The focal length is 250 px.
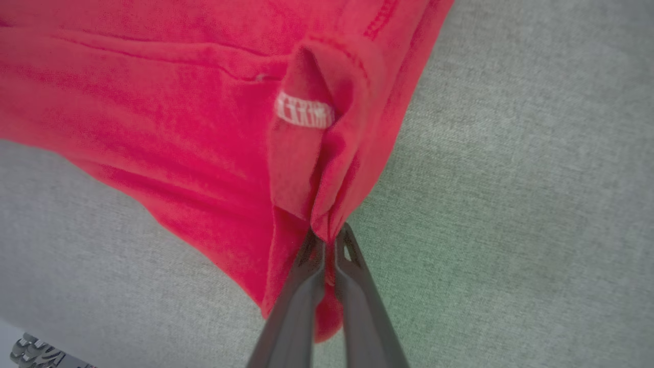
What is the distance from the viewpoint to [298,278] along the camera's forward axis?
7.0 centimetres

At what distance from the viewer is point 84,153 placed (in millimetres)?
117

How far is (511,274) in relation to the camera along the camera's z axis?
11.2 cm

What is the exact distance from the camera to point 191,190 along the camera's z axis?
0.11 meters

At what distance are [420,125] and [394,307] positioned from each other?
8.5 centimetres

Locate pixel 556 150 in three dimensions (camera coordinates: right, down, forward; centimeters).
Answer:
(9.9, -1.5, 10.5)

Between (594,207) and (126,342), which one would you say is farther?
(126,342)

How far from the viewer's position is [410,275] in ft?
0.38

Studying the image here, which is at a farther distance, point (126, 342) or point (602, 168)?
point (126, 342)

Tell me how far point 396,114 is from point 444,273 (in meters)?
0.07

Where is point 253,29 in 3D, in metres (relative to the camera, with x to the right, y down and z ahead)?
(-0.031, -0.065, 0.104)

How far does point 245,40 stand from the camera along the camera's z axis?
0.344ft

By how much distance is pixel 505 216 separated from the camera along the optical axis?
10.9 centimetres

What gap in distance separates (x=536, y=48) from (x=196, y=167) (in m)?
0.15

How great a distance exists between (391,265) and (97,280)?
0.16 metres

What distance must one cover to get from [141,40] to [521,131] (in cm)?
17.3

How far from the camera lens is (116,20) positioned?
111mm

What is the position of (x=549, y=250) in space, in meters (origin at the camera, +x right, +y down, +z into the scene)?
(0.100, 0.030, 0.110)

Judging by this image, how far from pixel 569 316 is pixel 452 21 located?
0.471 feet

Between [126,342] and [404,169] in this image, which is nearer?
[404,169]

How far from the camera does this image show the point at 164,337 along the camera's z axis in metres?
0.14
